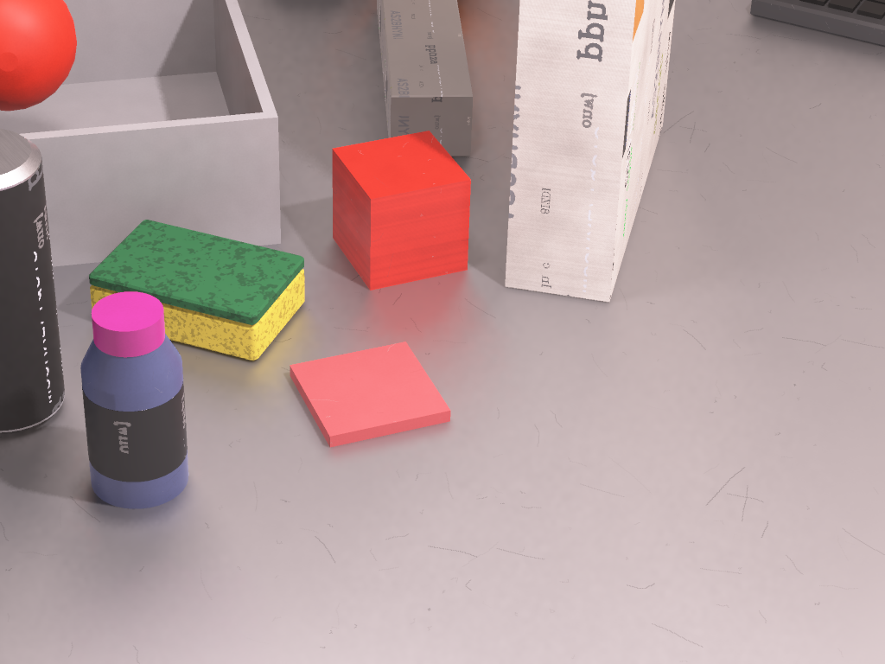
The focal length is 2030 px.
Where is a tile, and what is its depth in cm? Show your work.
Position in the image: (369, 393)
Edge pixels: (307, 406), (431, 380)
Size in pixels = sqrt((431 - 307)**2 + (406 - 380)**2) = 127 px
True size ~ 6.1 cm
Distance from the camera = focal length * true size / size in pixels = 2030 * 6.1 / 127 = 97.5 cm
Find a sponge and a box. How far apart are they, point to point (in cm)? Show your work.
Sponge: at (206, 286), depth ~ 97.8 cm
Box: at (426, 72), depth ~ 114.3 cm
Offset in the image plane ~ 16.3 cm
Depth offset = 114.3 - 97.8 = 16.5 cm
Distance = sqrt(offset in the image plane**2 + depth offset**2) = sqrt(16.3**2 + 16.5**2) = 23.2 cm
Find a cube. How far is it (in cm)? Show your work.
Position in the image: (400, 209)
Edge pixels: (389, 138), (415, 280)
Size in pixels = sqrt((415 - 389)**2 + (280 - 138)**2) = 144 px
True size ~ 7.5 cm
Distance from the camera = focal length * true size / size in pixels = 2030 * 7.5 / 144 = 105.7 cm
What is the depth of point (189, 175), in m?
1.028
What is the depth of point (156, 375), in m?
0.850
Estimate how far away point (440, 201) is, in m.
1.016
